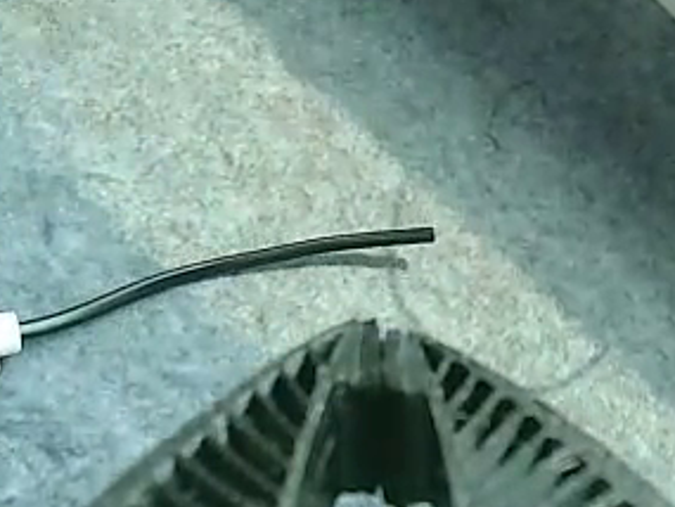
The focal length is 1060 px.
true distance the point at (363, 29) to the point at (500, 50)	5.5cm
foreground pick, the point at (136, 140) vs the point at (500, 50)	The point at (136, 140)
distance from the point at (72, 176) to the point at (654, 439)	21.1cm
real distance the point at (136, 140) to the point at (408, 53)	10.3cm
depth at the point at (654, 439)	36.8cm
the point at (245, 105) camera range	35.4cm
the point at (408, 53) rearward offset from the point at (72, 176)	5.0cm
